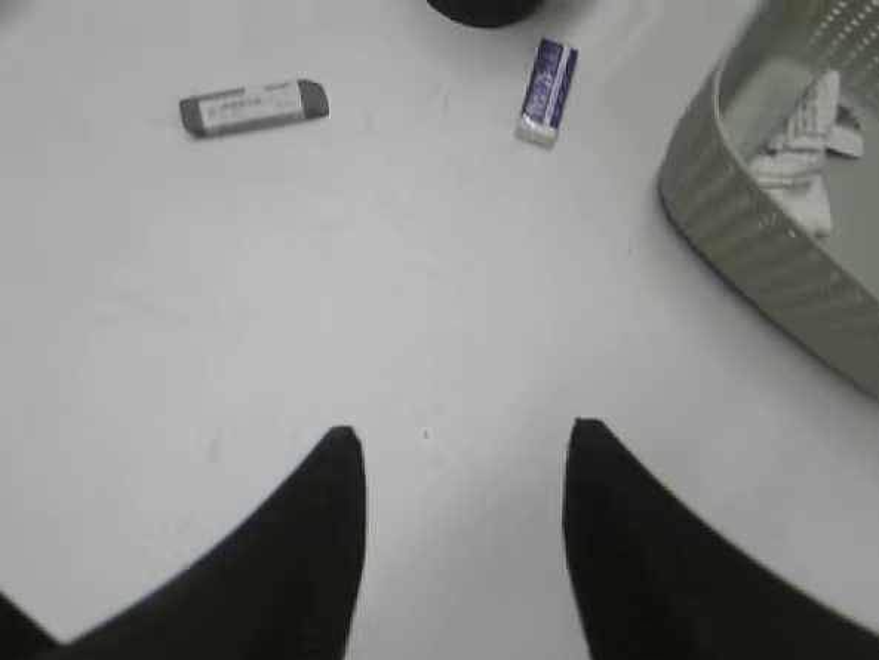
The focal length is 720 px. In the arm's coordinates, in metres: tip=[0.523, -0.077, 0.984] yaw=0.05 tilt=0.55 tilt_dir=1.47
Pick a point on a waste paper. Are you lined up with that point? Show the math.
Waste paper: pixel (801, 135)
Spot straight below the gripper: (420, 442)
Gap right in the image ≈ 0.180 m
Gap up in the image ≈ 0.142 m
Image right, in the arm's axes = (cos(yaw), sin(yaw)) = (cos(0.05), sin(0.05)) = (0.999, 0.050)
Image up, in the arm's axes = (-sin(yaw), cos(yaw)) = (-0.050, 0.999)
Move = gap right × image right + gap up × image up = 0.180 × (0.999, 0.050) + 0.142 × (-0.050, 0.999) = (0.173, 0.151) m
Goal = tip + move = (0.523, -0.077) + (0.173, 0.151) = (0.696, 0.074) m
Distance to move = √(0.173² + 0.151²) = 0.230 m
Lined up (within 0.02 m)? 0.230 ≥ 0.02, so no
